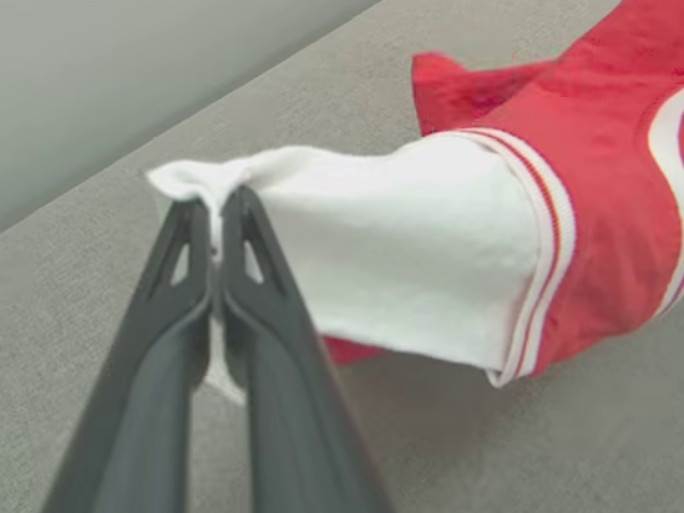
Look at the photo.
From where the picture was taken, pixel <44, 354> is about 0.383 metres away.
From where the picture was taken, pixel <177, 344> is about 0.074 metres away.
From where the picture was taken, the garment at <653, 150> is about 0.238 metres away.
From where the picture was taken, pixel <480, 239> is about 0.164 metres away.
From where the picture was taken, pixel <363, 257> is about 0.145 metres away.
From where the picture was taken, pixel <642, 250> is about 0.214 metres away.
